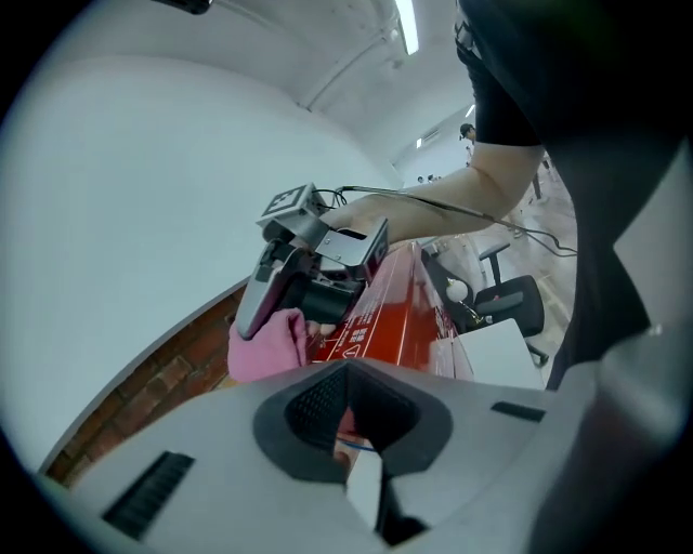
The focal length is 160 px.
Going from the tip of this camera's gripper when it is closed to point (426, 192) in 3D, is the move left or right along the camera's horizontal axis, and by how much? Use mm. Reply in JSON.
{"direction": "right", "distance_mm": 92}

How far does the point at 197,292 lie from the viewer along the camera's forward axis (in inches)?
9.08

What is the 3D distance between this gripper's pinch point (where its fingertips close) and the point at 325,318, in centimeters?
7.8

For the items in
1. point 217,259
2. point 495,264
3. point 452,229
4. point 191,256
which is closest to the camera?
point 452,229

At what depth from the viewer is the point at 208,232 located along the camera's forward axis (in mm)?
280

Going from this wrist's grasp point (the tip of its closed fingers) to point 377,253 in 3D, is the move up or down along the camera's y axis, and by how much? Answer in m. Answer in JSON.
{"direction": "up", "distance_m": 0.078}

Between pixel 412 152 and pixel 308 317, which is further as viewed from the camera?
pixel 412 152

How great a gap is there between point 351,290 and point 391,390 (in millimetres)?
126

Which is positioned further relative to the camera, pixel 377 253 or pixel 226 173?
pixel 226 173

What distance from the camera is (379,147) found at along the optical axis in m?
2.471

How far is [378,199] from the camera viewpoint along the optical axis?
0.587ft

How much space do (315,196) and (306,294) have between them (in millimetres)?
128

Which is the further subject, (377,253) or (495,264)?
(495,264)

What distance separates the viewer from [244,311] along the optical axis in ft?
0.480

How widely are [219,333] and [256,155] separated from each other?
615 millimetres

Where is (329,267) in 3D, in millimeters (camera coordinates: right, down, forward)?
(-12, -10, 152)

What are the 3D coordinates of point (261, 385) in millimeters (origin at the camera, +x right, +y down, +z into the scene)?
(-40, 53, 67)

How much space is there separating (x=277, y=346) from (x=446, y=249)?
378.0 cm

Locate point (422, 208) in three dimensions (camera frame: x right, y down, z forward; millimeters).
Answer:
(93, -82, 170)

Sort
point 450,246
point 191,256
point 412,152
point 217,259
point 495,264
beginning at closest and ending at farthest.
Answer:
point 191,256, point 217,259, point 495,264, point 412,152, point 450,246

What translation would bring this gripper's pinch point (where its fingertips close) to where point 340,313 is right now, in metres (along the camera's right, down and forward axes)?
(-0.011, -0.014, 0.074)

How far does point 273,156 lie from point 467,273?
298.2 cm

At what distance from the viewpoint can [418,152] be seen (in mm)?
2541

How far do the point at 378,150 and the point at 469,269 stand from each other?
2660 millimetres

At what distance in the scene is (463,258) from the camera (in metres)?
2.557

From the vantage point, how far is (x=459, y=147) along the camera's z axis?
210.7 cm

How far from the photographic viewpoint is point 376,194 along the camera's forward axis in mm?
185
